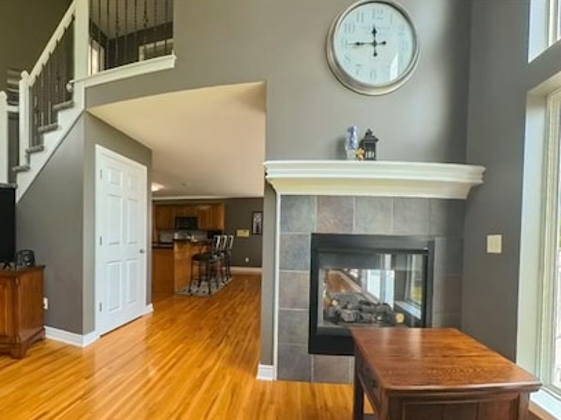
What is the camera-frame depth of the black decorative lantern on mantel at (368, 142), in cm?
239.4
